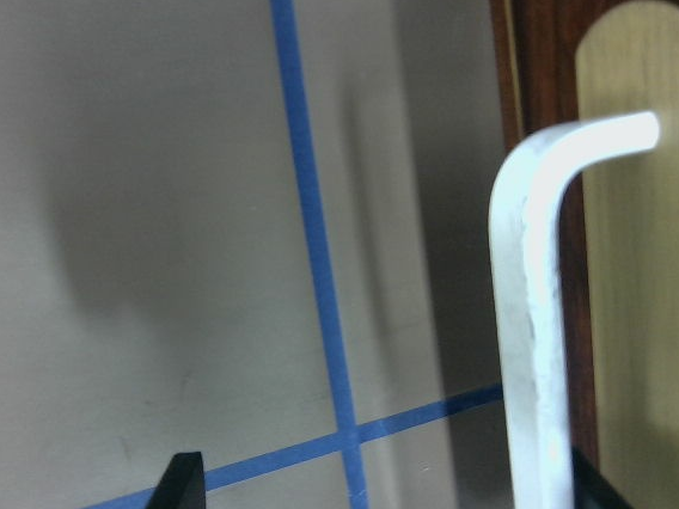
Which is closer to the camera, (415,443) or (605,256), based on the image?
(605,256)

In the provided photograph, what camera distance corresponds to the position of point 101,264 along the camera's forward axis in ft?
0.736

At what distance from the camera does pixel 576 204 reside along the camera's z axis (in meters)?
0.183

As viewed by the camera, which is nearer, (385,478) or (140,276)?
(140,276)

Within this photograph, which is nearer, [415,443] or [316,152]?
[316,152]

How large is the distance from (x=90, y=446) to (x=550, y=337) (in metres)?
0.197

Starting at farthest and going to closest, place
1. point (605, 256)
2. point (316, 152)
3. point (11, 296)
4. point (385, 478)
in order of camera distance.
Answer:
1. point (385, 478)
2. point (316, 152)
3. point (11, 296)
4. point (605, 256)

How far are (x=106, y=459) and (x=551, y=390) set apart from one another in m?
0.192

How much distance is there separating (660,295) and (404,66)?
0.160 m

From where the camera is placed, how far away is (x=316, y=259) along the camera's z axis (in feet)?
0.842

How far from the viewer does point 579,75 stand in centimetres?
15.7

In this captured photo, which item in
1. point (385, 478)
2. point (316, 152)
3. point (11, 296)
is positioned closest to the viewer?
point (11, 296)

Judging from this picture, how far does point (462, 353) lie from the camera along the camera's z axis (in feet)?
0.958

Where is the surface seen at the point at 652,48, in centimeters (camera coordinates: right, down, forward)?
(7.5, -4.9, 13.5)

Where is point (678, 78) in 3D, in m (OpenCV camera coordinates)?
(0.078, -0.041, 0.130)

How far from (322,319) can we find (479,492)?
5.65 inches

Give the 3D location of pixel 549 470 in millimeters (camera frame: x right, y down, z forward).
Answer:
(50, 51, 132)

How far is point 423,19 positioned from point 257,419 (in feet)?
0.661

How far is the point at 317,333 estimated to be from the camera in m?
0.262

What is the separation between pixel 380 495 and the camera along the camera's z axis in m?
0.289

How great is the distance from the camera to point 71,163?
0.706ft

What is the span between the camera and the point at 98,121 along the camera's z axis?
0.710 ft

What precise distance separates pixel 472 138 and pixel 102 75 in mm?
170
